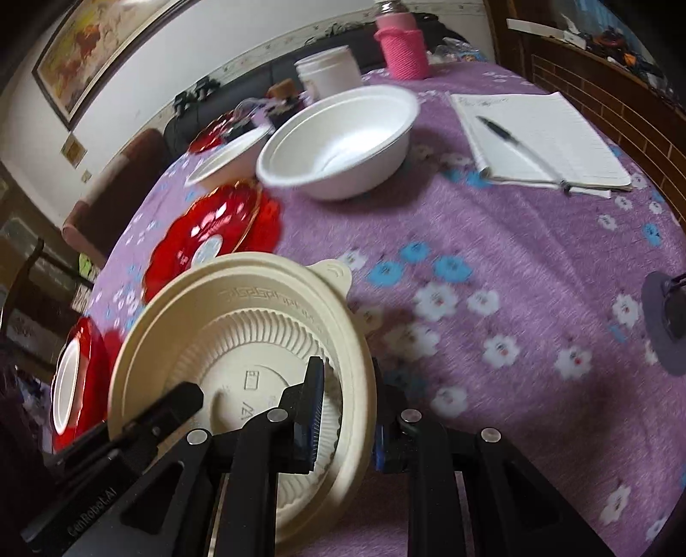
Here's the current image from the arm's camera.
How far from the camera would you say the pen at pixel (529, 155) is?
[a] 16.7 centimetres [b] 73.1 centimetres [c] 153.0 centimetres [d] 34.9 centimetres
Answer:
[a] 16.7 centimetres
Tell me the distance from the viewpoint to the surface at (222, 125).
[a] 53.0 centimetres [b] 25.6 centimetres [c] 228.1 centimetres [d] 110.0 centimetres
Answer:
[a] 53.0 centimetres
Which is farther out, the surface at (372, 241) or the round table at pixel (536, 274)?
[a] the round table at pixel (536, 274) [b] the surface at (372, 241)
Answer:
[b] the surface at (372, 241)
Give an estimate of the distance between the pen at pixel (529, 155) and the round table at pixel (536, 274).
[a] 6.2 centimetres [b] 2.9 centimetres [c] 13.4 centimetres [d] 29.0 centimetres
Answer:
[c] 13.4 centimetres
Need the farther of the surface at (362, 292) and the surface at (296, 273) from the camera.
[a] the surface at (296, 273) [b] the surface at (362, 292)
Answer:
[b] the surface at (362, 292)
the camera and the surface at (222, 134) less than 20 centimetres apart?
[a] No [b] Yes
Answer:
[a] No
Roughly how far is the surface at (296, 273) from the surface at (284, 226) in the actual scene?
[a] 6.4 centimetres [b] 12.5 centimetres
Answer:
[b] 12.5 centimetres
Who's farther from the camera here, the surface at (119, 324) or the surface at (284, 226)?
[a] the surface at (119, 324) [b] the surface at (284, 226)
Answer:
[a] the surface at (119, 324)
